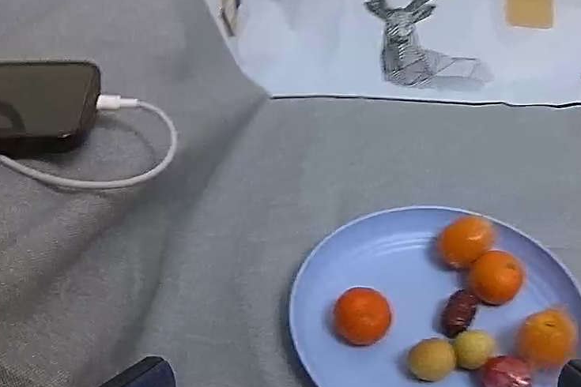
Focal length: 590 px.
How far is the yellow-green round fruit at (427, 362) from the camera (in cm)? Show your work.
Physical span ~ 3.0 cm
Opposite edges: (411, 373), (452, 346)
Span in pixels = sqrt((452 - 411)**2 + (373 - 346)**2) = 49 px
Depth = focal length * physical span / span in pixels = 590 * 3.0 / 49 = 36.1 cm
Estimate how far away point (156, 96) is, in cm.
36.7
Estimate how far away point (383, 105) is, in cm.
60.3
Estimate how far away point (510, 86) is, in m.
0.64
